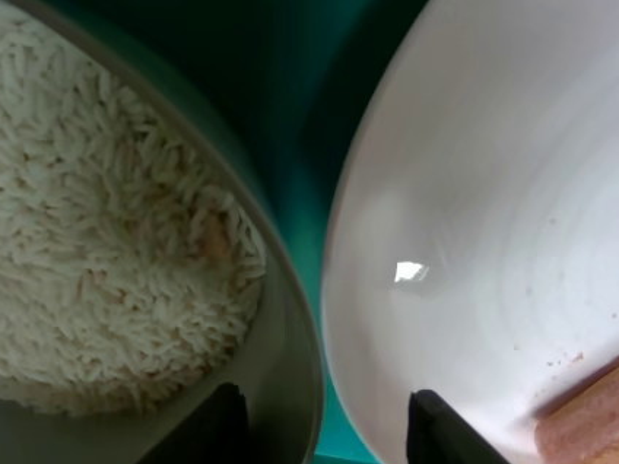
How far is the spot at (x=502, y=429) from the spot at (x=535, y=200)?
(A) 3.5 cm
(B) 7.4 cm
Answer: B
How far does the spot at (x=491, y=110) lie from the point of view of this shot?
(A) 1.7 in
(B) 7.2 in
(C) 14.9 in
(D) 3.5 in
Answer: D
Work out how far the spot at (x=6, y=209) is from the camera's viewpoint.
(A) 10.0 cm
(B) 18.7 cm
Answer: A
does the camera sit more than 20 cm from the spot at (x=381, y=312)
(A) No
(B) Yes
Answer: A
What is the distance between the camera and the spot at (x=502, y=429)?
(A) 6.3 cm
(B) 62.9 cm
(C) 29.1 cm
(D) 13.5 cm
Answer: D
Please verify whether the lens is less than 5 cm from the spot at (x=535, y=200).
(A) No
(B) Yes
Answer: A
